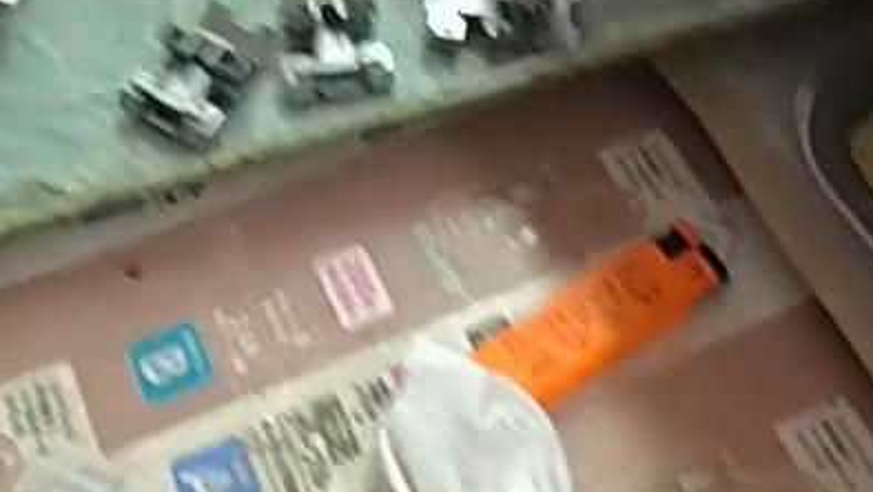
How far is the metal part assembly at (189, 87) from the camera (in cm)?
37.1
